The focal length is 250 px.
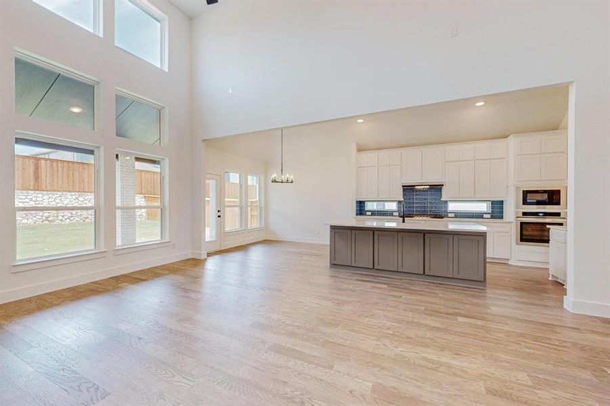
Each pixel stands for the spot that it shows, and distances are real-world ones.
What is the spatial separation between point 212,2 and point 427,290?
5.31 metres

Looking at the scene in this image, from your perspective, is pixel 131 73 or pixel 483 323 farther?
pixel 131 73

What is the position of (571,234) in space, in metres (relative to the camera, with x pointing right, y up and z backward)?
(3.25, -0.38, -3.01)

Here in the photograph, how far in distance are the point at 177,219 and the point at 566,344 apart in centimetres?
624

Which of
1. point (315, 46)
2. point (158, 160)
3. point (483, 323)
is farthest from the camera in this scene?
point (158, 160)

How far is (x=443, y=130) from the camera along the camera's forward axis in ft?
18.8

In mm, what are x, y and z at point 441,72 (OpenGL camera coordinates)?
(1964, 1872, -3533)

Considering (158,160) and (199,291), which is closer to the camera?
(199,291)

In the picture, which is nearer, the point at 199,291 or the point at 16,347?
the point at 16,347

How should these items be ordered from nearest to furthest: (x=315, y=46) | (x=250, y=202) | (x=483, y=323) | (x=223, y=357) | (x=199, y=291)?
(x=223, y=357) < (x=483, y=323) < (x=199, y=291) < (x=315, y=46) < (x=250, y=202)

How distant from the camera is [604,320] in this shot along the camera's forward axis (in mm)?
2740

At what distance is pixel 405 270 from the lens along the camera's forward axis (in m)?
4.25

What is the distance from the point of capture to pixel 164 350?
215 cm

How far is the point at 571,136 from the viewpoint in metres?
3.01

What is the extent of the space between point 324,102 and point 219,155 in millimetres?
3697

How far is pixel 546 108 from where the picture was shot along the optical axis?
4695 millimetres

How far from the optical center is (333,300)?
10.7 feet

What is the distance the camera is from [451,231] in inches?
151

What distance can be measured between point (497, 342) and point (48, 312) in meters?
4.86

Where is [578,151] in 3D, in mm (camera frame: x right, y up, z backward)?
(3244, 614, -2918)

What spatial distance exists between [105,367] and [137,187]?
3.74 metres

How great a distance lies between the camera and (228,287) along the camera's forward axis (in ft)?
12.2

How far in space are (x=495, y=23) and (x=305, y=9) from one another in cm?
305
